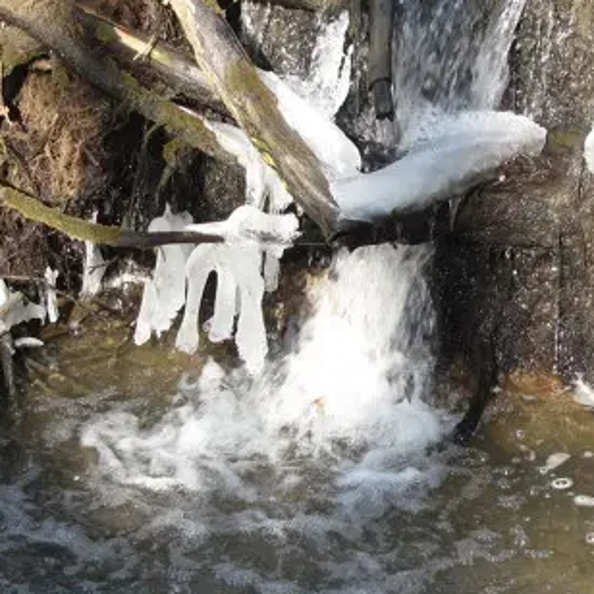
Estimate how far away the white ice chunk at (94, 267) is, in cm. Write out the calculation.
Endpoints: (92, 242), (86, 300)
True size ≈ 22.4 cm
Size in the image = √((92 − 86)² + (300 − 242)²) = 58 px
Focal length ≈ 1370 px
Depth = focal length × true size ÷ size in the image = 1370 × 22.4 ÷ 58 = 529.1 cm
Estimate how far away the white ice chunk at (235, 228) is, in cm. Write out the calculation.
Endpoints: (184, 228), (300, 233)
True size ≈ 39.6 cm
Size in the image = √((300 − 184)² + (233 − 228)²) = 116 px
Depth = focal length × true size ÷ size in the image = 1370 × 39.6 ÷ 116 = 467.7 cm
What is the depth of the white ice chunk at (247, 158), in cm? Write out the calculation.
Endpoints: (226, 123), (273, 213)
True size ≈ 35.3 cm
Size in the image = √((273 − 226)² + (213 − 123)²) = 102 px
Depth = focal length × true size ÷ size in the image = 1370 × 35.3 ÷ 102 = 474.1 cm
